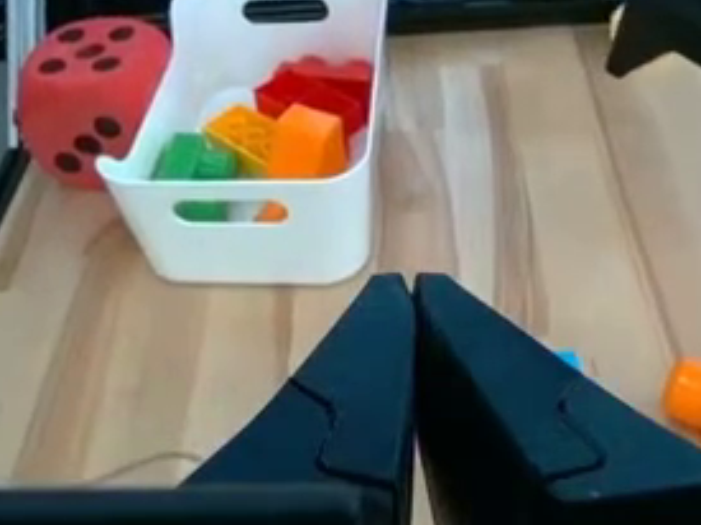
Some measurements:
Q1. quick q: point (498, 245) under 80 centimeters from the cam?
A1. yes

Q2. please estimate depth for point (493, 123)
Give it in cm. Tell me briefly.
A2. Estimated at 52.8 centimeters.

Q3. Has point (95, 263) got more than 30 centimeters of space between it and the camera?
A3. yes

Q4. distance point (345, 164) and point (1, 202)
Give it in cm. Tell me briefly.
A4. Approximately 22.1 centimeters.

